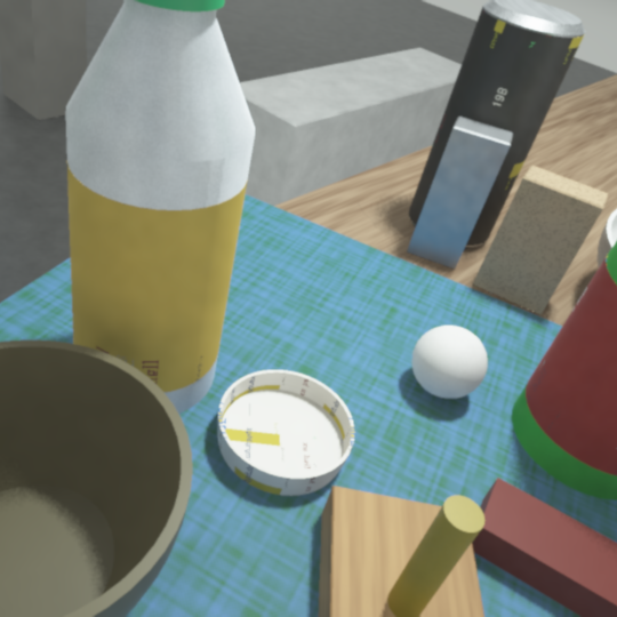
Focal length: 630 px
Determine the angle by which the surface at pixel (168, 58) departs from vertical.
27°.
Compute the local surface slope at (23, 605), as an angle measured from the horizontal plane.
0°.
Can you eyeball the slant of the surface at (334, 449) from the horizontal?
0°.
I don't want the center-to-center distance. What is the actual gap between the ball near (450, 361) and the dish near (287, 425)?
4.2 centimeters.
